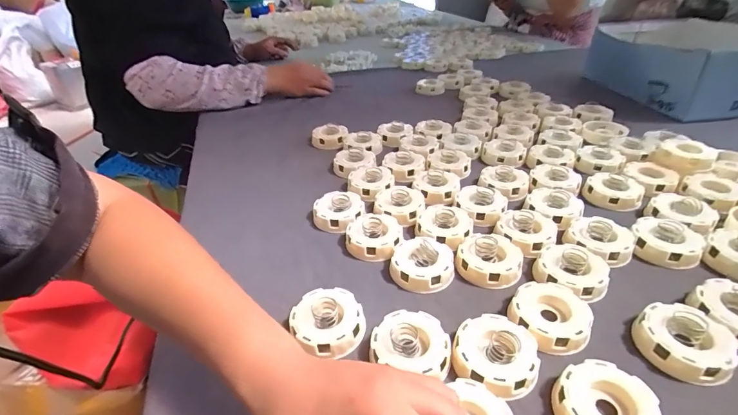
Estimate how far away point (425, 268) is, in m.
0.385
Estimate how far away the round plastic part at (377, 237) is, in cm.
44.0
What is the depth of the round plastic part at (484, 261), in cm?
39.7
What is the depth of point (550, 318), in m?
0.322
